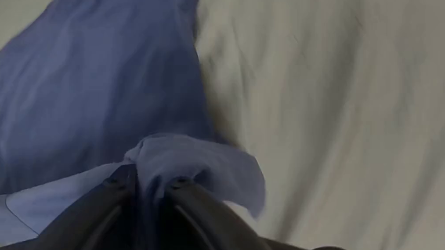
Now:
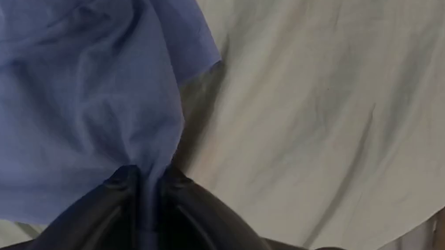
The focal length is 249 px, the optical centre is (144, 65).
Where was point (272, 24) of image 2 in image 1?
[314, 186]
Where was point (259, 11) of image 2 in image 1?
[305, 178]
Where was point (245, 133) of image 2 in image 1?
out of view
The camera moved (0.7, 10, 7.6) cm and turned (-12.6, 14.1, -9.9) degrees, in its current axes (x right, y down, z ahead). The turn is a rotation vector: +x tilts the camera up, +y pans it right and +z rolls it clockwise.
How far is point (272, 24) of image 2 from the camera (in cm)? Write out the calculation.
In image 1: (314, 186)
Lens distortion: too large to triangulate
Depth by eye ≈ 12.6 cm
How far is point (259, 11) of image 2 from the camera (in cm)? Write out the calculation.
In image 1: (305, 178)
Lens distortion: too large to triangulate
Depth by eye ≈ 13.0 cm
